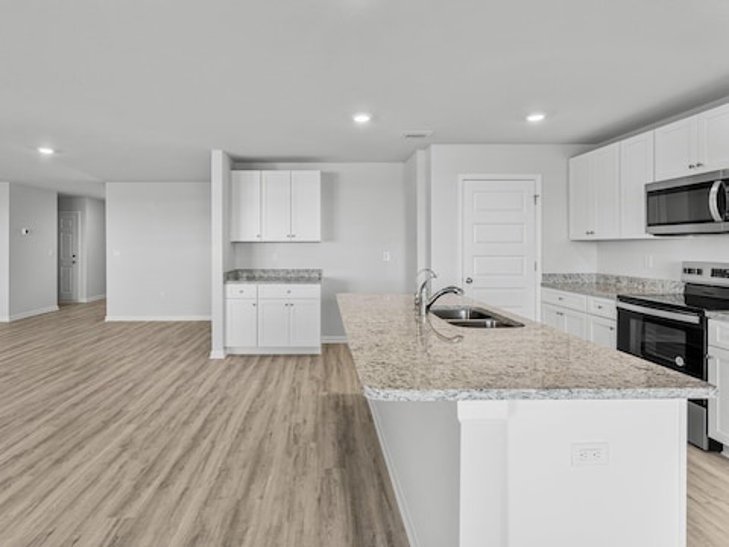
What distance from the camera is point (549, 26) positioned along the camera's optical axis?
2.44m

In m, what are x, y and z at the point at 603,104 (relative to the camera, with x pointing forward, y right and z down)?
(3.74, 1.83, -1.30)

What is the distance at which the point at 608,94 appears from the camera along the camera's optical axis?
11.6ft

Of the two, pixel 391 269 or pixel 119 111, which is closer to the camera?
pixel 119 111

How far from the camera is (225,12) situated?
2172 mm

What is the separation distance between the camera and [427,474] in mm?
1626

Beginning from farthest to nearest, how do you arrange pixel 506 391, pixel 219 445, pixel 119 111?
1. pixel 119 111
2. pixel 219 445
3. pixel 506 391

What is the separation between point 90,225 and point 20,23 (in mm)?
8641

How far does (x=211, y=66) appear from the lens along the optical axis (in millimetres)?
2781

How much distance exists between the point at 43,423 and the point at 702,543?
3742mm

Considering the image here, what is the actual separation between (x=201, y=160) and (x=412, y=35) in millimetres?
3903

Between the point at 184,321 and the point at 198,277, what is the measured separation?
2.52ft

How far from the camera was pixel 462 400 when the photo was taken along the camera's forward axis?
48.2 inches

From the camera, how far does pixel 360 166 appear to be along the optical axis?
19.4ft

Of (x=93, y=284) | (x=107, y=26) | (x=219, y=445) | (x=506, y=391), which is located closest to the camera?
(x=506, y=391)

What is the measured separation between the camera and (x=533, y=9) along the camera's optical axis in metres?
2.27

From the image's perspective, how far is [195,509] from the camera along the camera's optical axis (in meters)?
2.10

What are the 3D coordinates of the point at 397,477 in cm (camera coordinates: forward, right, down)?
(227, 15, 99)

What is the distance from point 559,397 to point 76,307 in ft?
32.4

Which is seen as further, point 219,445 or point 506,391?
point 219,445

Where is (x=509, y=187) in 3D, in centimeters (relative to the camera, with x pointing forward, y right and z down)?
(500, 150, -90)

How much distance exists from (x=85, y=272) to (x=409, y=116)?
28.7 feet

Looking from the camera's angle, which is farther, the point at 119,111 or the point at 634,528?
the point at 119,111
